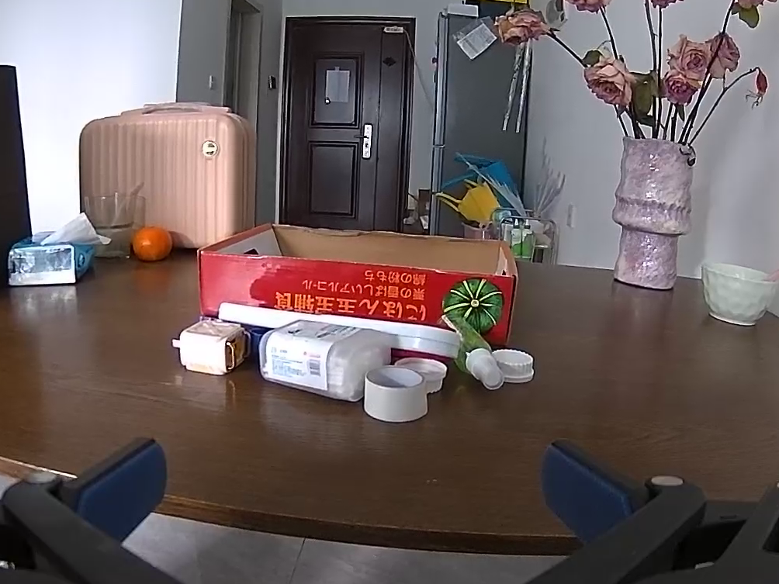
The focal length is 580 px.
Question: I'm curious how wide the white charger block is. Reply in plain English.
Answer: Measured across, the white charger block comes to 0.060 m.

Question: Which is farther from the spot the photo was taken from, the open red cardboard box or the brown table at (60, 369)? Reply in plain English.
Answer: Of the open red cardboard box and the brown table, the more remote from the camera is the open red cardboard box.

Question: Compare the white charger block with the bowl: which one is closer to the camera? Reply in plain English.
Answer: The white charger block and the bowl differ in depth, and the closer of them is the white charger block.

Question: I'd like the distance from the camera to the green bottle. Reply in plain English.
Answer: Seen from the camera, the green bottle lies at a depth of 0.462 m.

